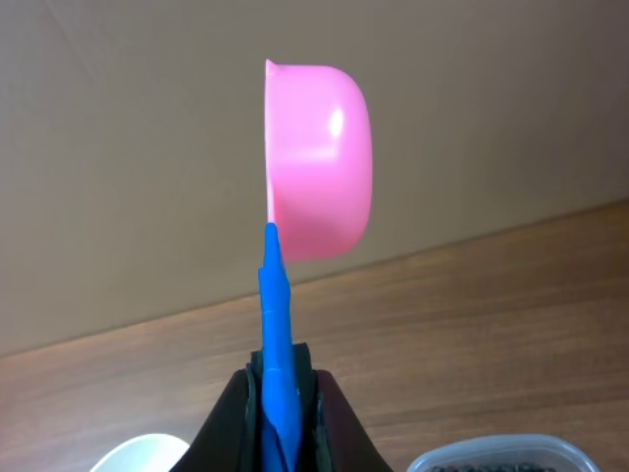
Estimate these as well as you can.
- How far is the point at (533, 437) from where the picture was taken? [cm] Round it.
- 38 cm
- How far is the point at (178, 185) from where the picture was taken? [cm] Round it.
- 52 cm
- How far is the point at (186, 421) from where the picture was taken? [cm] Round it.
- 56 cm
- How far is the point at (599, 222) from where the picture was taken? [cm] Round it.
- 59 cm
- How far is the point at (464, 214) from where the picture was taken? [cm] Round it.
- 60 cm
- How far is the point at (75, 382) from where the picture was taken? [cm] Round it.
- 65 cm
